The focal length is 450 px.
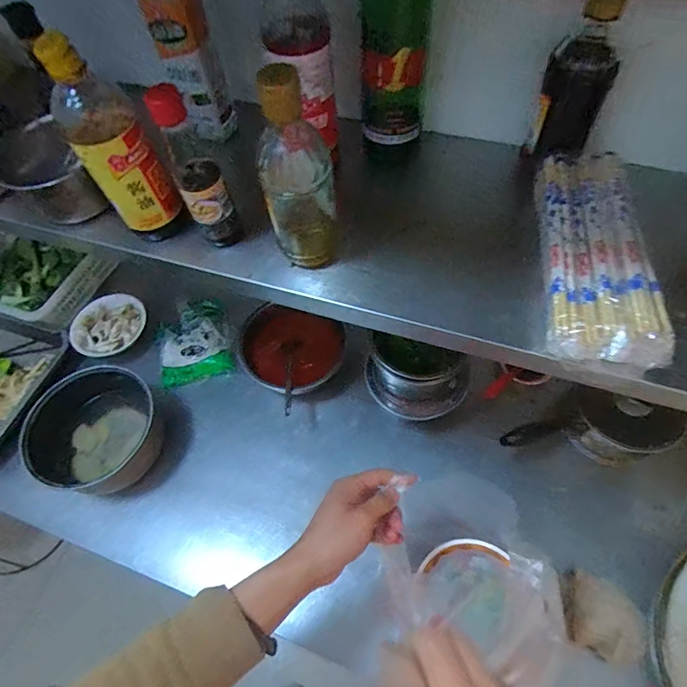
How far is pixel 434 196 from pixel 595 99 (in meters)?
0.209

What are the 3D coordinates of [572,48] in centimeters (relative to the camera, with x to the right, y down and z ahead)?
(21.6, -27.8, 42.6)

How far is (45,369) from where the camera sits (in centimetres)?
83.8

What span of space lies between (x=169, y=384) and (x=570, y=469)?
2.357 feet

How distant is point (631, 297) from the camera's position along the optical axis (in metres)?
0.382

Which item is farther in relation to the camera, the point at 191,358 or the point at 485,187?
the point at 191,358

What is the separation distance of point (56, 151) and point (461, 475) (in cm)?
75.5

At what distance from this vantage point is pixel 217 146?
0.594 meters

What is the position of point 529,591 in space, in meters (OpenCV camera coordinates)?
(0.166, 0.222, 0.404)

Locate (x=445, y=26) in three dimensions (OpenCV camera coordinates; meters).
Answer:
(0.113, -0.349, 0.499)

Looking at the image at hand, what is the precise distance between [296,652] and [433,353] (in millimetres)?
1005

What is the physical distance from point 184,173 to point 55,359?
23.10 inches

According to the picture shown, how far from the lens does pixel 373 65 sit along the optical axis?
475 mm

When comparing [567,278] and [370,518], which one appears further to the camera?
[370,518]

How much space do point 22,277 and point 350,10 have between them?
86.9 centimetres

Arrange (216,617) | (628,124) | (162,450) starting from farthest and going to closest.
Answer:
(162,450)
(628,124)
(216,617)

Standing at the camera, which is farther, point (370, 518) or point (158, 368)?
point (158, 368)

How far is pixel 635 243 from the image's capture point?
16.33 inches

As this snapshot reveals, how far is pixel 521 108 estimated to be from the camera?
561mm

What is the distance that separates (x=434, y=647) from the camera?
268 millimetres

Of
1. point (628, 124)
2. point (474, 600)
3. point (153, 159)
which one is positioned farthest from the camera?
point (474, 600)

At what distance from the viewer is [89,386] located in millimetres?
776

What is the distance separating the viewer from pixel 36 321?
2.699 ft
